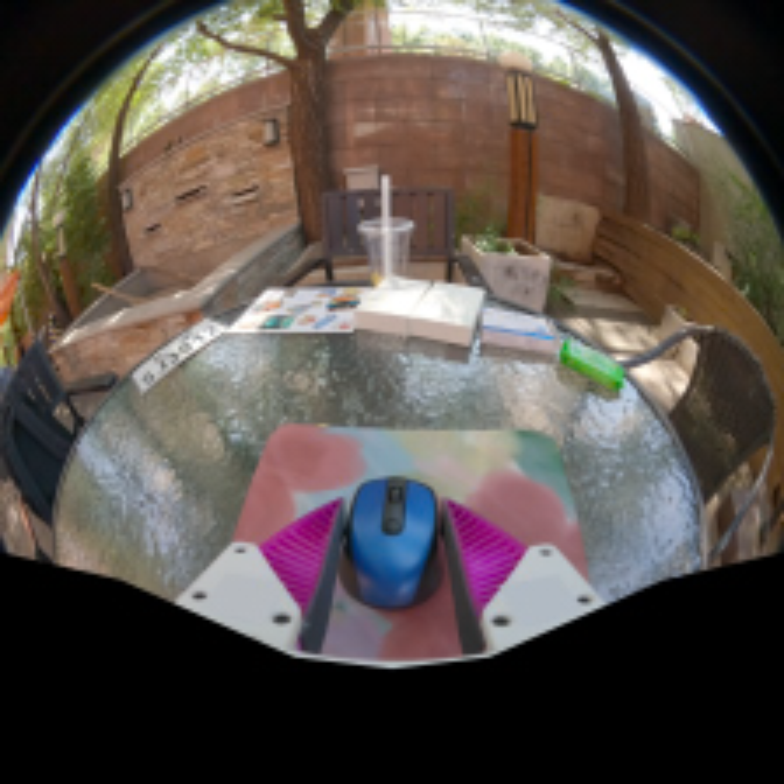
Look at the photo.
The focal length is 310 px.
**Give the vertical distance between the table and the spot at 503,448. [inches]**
It's 0.0 in up.

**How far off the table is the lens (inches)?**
The camera is at 8.0 in.

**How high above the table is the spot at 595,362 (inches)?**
It's 0.6 in up.

